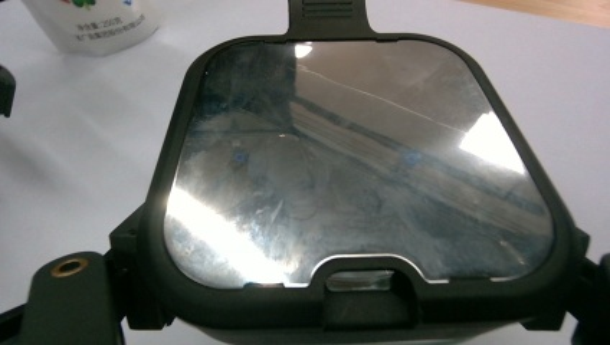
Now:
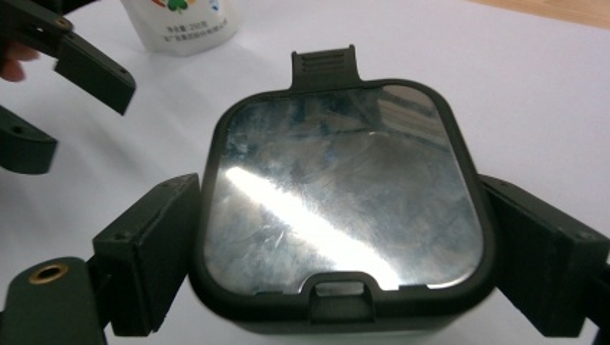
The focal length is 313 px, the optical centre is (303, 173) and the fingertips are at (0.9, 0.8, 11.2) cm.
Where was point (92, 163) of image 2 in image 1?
[3, 181]
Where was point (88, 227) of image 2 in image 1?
out of view
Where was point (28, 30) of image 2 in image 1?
out of view
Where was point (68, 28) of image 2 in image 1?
out of view
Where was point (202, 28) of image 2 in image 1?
[116, 24]
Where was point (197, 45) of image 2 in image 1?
[114, 43]
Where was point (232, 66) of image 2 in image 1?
[155, 64]
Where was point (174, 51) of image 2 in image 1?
[90, 50]
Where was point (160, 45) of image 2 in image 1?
[73, 45]
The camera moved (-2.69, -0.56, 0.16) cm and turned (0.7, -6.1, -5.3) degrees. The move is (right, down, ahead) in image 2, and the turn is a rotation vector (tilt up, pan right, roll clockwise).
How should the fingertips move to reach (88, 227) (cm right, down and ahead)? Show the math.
Match in image 1: out of view, so can't triangulate
Estimated depth ≈ 19.2 cm
Right of the camera = (x - centre x) · depth / focal length = (88 - 303) · 19.2 / 313 = -13.2 cm
Down from the camera = (y - centre y) · depth / focal length = (227 - 173) · 19.2 / 313 = 3.3 cm
Offset = (right, down, depth) - fingertips = (-13.2, 3.3, 19.2) - (0.9, 0.8, 11.2) = (-14.1, 2.5, 8.0) cm
Between the fingers? no
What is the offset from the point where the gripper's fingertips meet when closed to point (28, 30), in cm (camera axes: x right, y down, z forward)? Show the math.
Match in image 1: out of view, so can't triangulate
Estimated depth ≈ 16.4 cm
Right of the camera = (x - centre x) · depth / focal length = (28 - 303) · 16.4 / 313 = -14.4 cm
Down from the camera = (y - centre y) · depth / focal length = (30 - 173) · 16.4 / 313 = -7.5 cm
Offset = (right, down, depth) - fingertips = (-14.4, -7.5, 16.4) - (0.9, 0.8, 11.2) = (-15.3, -8.3, 5.2) cm
Between the fingers? no
